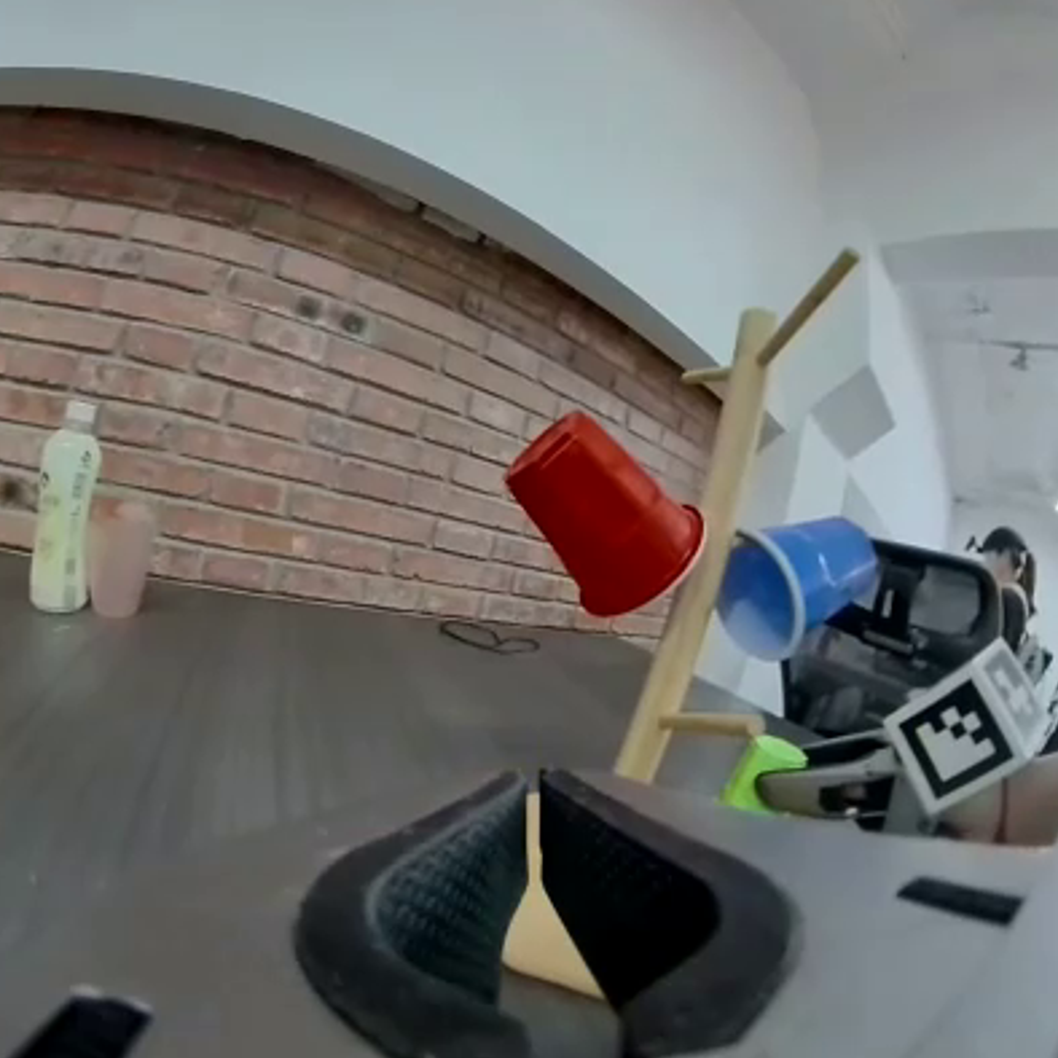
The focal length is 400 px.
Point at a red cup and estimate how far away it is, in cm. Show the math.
Position in the image: (624, 543)
Endpoints: (529, 448), (667, 587)
Size in pixels = sqrt((667 - 529)^2 + (587 - 448)^2) = 196 px
True size: about 8.2 cm
Depth = focal length * true size / size in pixels = 400 * 8.2 / 196 = 16.7 cm
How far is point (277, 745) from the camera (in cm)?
26.1
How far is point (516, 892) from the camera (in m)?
0.087
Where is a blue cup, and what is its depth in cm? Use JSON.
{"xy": [793, 581], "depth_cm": 16.2}
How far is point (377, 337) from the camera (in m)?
0.579
